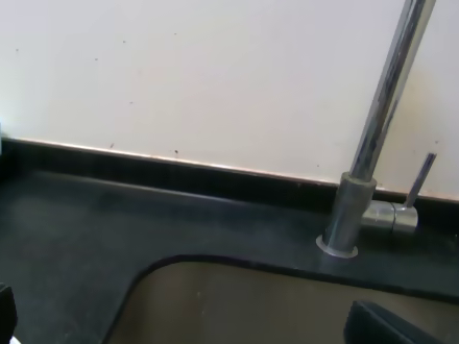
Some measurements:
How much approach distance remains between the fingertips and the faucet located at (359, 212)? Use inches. 10.4 in
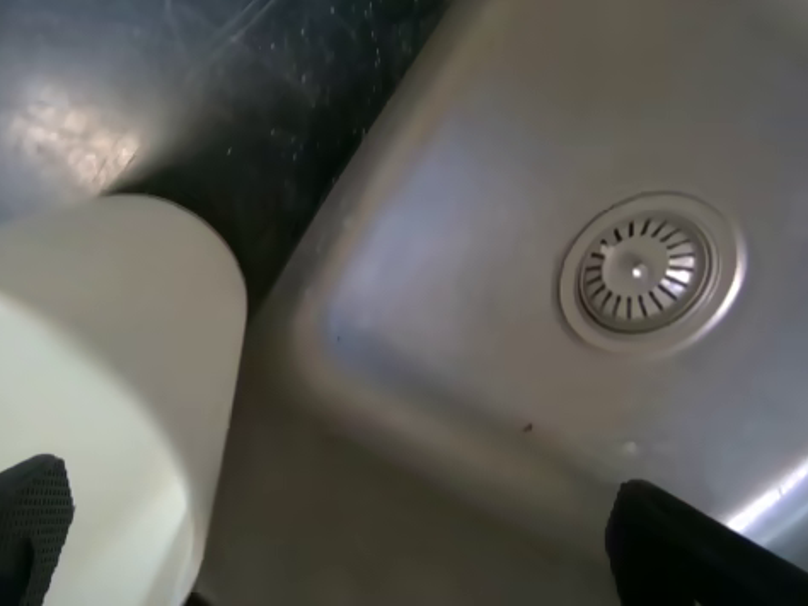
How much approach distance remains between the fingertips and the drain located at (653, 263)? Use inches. 2.9 in
